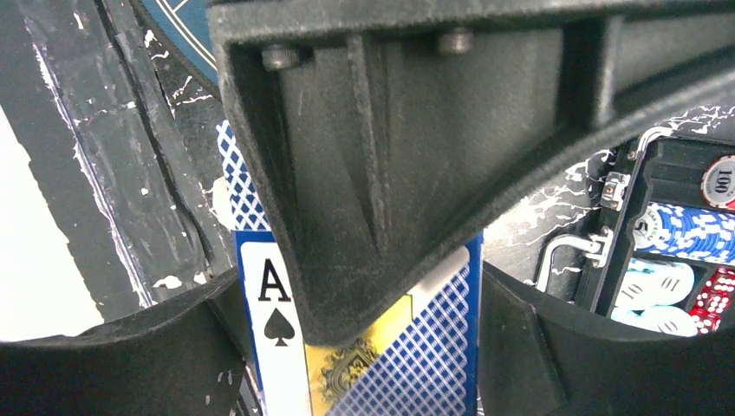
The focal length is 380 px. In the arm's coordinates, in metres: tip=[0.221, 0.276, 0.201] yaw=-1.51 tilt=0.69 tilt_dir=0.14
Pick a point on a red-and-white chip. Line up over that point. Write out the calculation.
Red-and-white chip: pixel (718, 181)
Going straight down, the gripper lands at: (363, 259)
Gap right in the image ~ 0.264 m
Gap up in the image ~ 0.014 m
Image right, in the arm's axes = (cos(yaw), sin(yaw)) = (cos(-1.51), sin(-1.51)) = (0.061, -0.998)
Image up, in the arm's axes = (-sin(yaw), cos(yaw)) = (0.998, 0.061)
Move = gap right * image right + gap up * image up = 0.264 * (0.061, -0.998) + 0.014 * (0.998, 0.061) = (0.030, -0.263) m
New position = tip + move = (0.221, 0.276) + (0.030, -0.263) = (0.251, 0.013) m
Distance to move = sqrt(0.030**2 + (-0.263)**2) = 0.265 m
Lined up to begin with (within 0.02 m)? 0.265 >= 0.02, so no
